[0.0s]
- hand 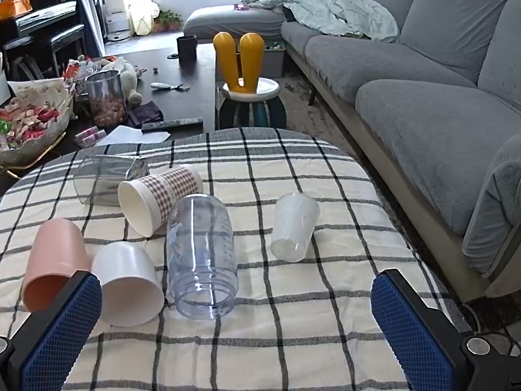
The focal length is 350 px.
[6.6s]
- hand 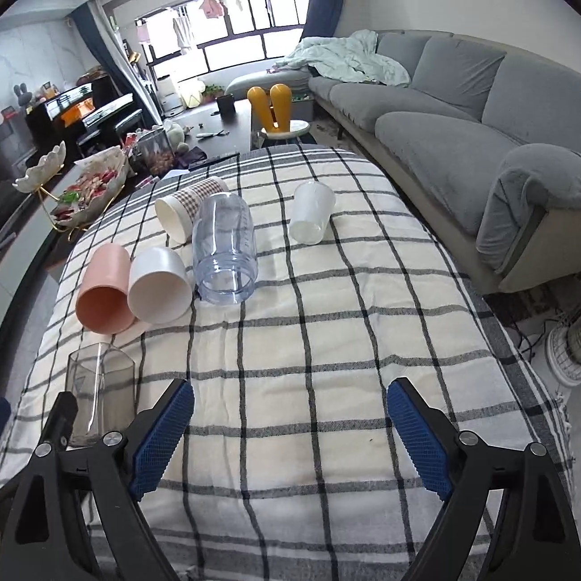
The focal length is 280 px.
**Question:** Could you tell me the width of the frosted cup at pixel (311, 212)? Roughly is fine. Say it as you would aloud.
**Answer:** five centimetres

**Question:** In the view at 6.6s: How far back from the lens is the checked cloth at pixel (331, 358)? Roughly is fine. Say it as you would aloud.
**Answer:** twenty-three centimetres

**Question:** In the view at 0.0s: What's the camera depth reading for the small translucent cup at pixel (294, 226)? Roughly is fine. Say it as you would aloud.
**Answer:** thirty-six centimetres

